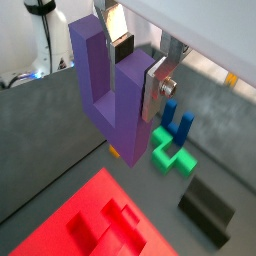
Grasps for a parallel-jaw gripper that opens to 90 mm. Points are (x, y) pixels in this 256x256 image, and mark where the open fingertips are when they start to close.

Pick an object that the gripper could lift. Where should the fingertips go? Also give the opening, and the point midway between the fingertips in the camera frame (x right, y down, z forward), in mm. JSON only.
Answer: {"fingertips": [[149, 135], [166, 153]], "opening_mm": 80, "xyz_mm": [118, 40, 565]}

